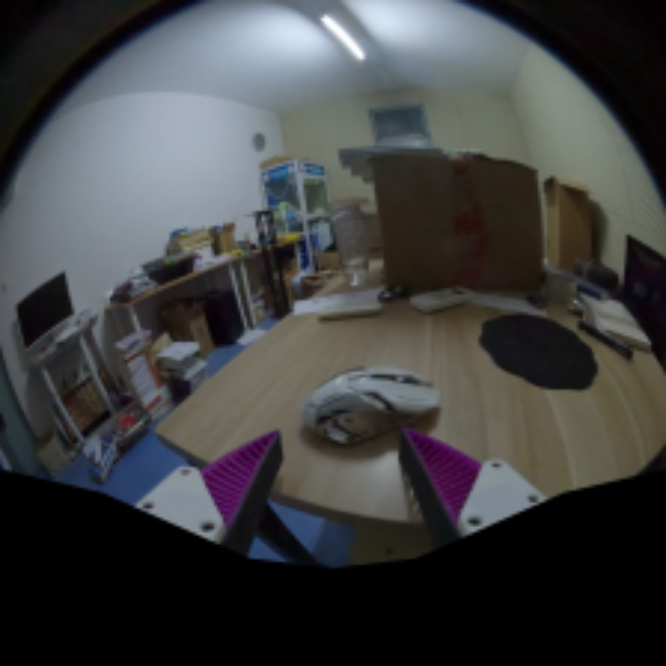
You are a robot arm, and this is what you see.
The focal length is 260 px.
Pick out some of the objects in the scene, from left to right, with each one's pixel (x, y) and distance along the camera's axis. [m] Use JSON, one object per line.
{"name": "book stack", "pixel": [182, 361], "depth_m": 1.436}
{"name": "large cardboard box", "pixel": [185, 319], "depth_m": 1.900}
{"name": "clear plastic bottle", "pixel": [349, 227], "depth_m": 0.633}
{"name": "white computer mouse", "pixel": [355, 405], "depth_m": 0.205}
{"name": "white paper sheet", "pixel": [355, 298], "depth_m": 0.577}
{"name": "large cardboard box", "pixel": [474, 221], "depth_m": 0.463}

